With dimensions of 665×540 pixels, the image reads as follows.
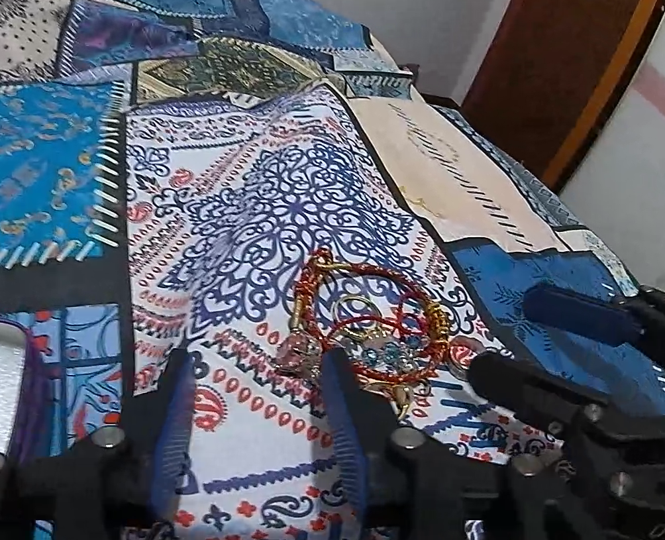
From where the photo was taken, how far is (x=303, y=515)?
0.099 metres

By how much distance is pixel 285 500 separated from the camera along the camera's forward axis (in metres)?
0.103

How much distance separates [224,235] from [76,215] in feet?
0.288

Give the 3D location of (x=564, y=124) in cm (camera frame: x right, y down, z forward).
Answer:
(103.7, -60.3, 148.6)

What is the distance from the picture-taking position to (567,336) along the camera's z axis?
6.89 inches

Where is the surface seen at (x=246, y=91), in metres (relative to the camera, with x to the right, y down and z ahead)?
(-0.082, -0.182, 0.379)

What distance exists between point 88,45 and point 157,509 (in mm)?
578

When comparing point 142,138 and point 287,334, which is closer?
point 287,334

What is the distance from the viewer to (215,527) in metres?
0.091

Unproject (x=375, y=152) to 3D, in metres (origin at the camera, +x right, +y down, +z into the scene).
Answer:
(0.030, -0.077, 0.262)

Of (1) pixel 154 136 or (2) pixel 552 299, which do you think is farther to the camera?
(1) pixel 154 136

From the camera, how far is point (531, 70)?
162.1 cm

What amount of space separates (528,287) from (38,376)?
8.95 inches

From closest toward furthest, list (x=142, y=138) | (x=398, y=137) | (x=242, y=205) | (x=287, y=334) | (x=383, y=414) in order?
(x=383, y=414), (x=287, y=334), (x=242, y=205), (x=142, y=138), (x=398, y=137)

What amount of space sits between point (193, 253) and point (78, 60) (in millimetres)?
418

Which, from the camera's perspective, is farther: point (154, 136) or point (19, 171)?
point (154, 136)

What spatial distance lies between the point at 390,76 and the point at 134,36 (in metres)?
0.385

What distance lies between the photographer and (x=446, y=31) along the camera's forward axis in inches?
69.08

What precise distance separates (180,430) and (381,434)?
0.163ft

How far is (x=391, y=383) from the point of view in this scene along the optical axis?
144 mm

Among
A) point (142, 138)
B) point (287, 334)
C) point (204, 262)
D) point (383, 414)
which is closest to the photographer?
point (383, 414)

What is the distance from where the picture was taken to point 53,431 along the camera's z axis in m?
0.121

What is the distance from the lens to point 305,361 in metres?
0.140
